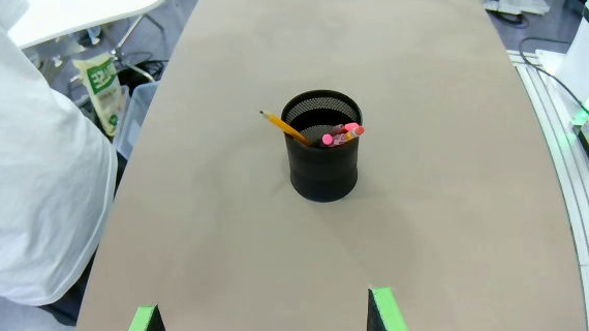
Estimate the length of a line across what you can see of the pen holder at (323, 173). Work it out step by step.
Actual span ~ 12.5 cm
Edge pixels: (321, 90), (321, 201)
Span in the image = 201 - 90 = 111 px
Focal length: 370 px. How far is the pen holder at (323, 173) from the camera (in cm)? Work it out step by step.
Distance = focal length * actual span / span in the image = 370 * 12.5 / 111 = 41.7 cm
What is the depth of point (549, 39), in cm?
161.4
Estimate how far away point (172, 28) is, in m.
2.370
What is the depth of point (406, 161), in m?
0.442
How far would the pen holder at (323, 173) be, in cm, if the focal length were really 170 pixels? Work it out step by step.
Distance = focal length * actual span / span in the image = 170 * 12.5 / 111 = 19.1 cm
